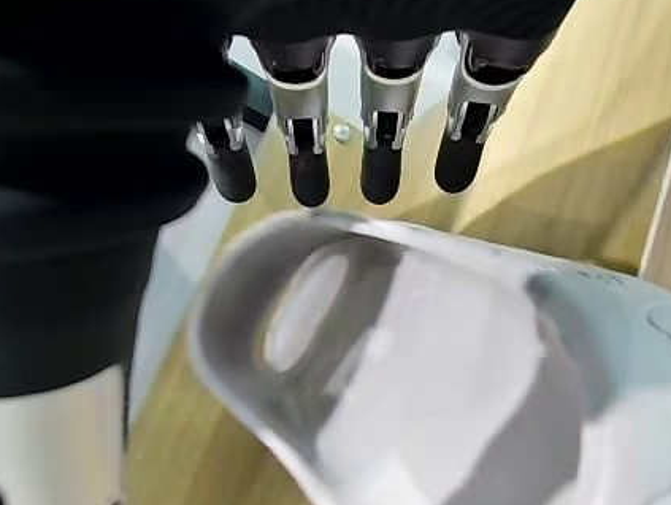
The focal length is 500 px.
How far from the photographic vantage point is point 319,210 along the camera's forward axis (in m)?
0.175

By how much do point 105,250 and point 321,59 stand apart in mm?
89

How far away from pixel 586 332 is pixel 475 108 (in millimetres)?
69

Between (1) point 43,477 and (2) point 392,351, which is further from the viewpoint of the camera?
(2) point 392,351

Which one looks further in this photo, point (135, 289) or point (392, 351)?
point (392, 351)

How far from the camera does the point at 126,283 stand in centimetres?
6.3

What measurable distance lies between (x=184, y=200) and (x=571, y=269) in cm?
7.5

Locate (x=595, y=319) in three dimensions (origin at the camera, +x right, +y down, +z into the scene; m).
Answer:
(0.045, 0.012, 0.086)

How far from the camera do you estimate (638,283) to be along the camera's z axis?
3.77 inches

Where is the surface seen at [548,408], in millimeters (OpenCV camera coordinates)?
(45, 33, 104)

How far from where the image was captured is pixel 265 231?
0.582 feet

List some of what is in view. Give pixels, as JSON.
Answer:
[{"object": "grey slipper", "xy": [502, 429]}]

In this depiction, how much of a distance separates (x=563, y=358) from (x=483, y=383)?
0.109 ft

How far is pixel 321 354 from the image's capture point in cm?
18.3

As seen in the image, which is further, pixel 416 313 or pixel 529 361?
pixel 416 313

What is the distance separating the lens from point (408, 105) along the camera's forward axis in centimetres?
14.3

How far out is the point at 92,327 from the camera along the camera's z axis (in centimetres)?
6.1

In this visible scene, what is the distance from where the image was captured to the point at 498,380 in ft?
0.396
